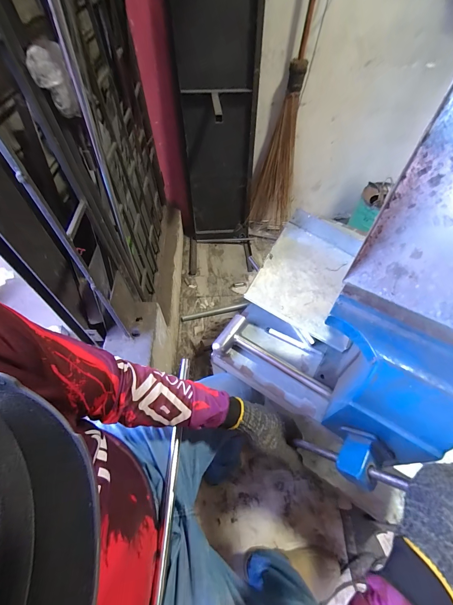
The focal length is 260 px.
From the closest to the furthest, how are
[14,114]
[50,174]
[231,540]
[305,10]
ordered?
1. [14,114]
2. [50,174]
3. [231,540]
4. [305,10]

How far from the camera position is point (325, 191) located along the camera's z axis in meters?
1.429

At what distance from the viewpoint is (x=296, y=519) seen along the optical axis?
0.801m

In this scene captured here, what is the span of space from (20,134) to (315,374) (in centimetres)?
77.3

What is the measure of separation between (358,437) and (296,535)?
2.089ft

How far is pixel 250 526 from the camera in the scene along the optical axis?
79.1 centimetres

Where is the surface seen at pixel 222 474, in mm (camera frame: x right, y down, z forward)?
(-12, 496, 751)

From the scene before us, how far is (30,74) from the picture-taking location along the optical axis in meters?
0.381

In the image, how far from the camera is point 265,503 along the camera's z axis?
0.828m

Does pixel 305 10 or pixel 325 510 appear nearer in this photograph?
pixel 325 510

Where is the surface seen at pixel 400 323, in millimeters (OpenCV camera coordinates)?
(218, 26, 326)

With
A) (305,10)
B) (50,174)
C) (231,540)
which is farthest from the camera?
(305,10)

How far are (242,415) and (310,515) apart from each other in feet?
2.090

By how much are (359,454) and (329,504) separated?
2.077 feet

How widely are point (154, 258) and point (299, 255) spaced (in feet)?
2.240

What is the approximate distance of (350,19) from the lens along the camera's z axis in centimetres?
89.4

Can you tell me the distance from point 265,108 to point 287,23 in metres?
0.262

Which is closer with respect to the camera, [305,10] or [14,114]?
[14,114]

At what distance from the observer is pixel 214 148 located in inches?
45.52

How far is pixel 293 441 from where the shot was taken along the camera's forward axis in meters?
0.453

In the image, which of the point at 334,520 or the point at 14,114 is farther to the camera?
the point at 334,520

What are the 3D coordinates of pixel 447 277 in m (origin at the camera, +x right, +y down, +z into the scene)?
(0.248, -0.028, 0.293)

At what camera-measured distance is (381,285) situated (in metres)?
0.336
